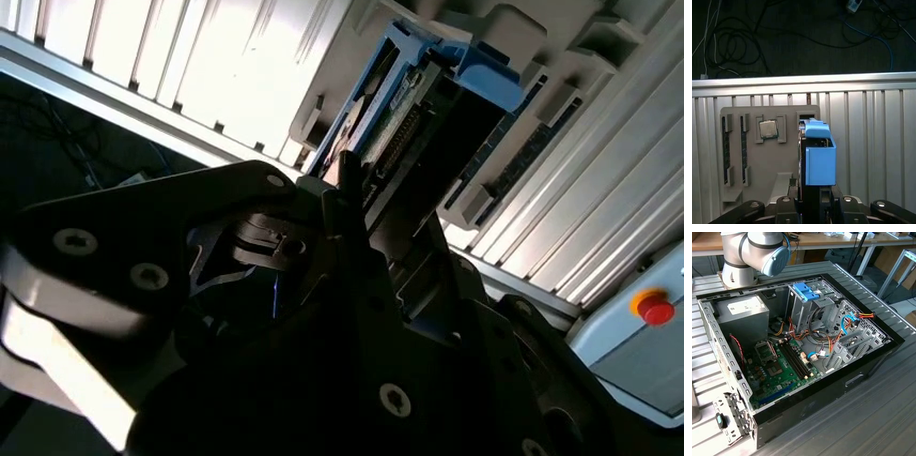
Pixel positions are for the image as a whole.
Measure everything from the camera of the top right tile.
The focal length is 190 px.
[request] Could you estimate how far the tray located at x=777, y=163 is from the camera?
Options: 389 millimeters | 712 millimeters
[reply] 389 millimeters
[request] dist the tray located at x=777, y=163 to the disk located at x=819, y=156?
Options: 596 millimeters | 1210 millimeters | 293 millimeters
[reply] 293 millimeters
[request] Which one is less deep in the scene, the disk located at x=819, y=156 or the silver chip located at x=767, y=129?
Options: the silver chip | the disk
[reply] the disk
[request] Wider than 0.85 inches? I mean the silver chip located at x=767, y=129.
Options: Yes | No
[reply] Yes
